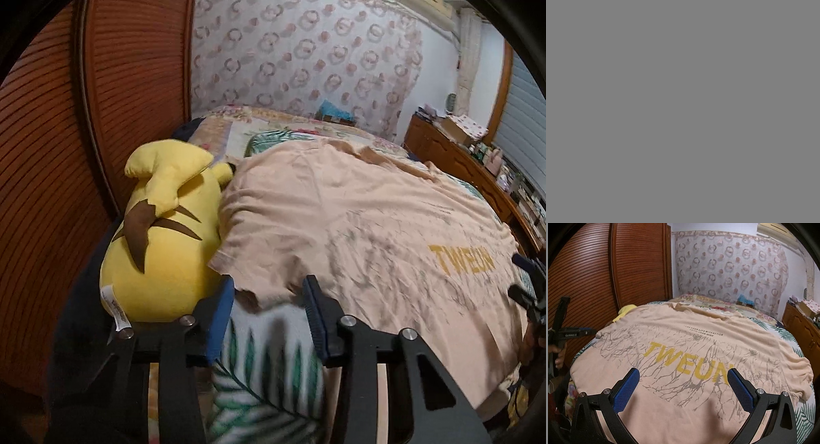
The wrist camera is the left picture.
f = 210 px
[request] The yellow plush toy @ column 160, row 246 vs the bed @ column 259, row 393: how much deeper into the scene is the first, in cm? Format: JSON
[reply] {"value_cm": 15.0}
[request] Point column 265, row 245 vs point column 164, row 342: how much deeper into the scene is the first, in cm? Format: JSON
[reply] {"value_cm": 11.7}
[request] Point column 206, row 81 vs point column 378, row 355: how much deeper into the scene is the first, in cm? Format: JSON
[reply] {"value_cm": 153.4}
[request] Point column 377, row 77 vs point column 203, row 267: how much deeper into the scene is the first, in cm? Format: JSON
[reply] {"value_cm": 115.3}
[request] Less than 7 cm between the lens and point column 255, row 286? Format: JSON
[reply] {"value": false}
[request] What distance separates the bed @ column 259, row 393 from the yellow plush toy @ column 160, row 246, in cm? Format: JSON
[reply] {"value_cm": 21.7}
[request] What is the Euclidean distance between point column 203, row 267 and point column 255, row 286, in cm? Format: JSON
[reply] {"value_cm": 15.0}
